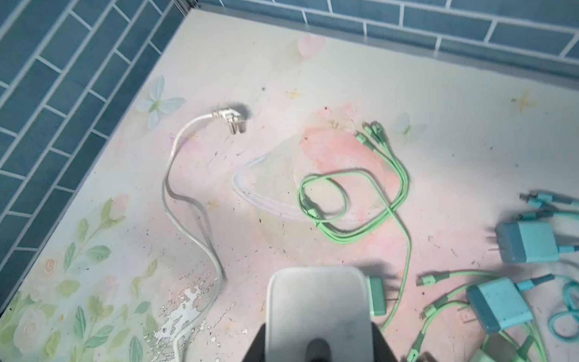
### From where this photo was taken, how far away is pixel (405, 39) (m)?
~0.415 m

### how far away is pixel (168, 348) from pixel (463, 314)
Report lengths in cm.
~39.5 cm

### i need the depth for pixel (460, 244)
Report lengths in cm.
~28.6 cm

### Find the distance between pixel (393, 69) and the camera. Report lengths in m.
~0.390 m

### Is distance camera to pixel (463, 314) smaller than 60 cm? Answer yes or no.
yes

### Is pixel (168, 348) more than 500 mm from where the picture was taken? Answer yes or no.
no

